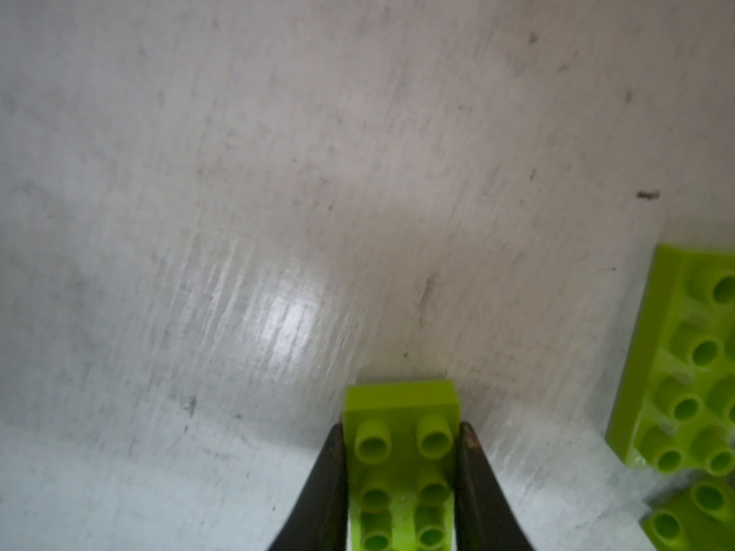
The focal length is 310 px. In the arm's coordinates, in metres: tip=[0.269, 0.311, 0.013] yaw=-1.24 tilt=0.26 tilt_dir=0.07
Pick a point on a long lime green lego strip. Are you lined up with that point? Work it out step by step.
Long lime green lego strip: pixel (402, 406)
Going straight down, the gripper lands at: (403, 445)
Error right in the picture ≈ -0.001 m
Error up in the picture ≈ 0.017 m
Picture right, in the arm's axes = (cos(yaw), sin(yaw)) = (cos(-1.24), sin(-1.24)) = (0.325, -0.946)
Picture up, in the arm's axes = (-sin(yaw), cos(yaw)) = (0.946, 0.325)
Move = error right * picture right + error up * picture up = -0.001 * (0.325, -0.946) + 0.017 * (0.946, 0.325) = (0.016, 0.006) m
New position = tip + move = (0.269, 0.311) + (0.016, 0.006) = (0.285, 0.317) m
Distance to move = sqrt(0.016^2 + 0.006^2) = 0.017 m
Lined up (within 0.02 m)? 0.017 < 0.02, so yes
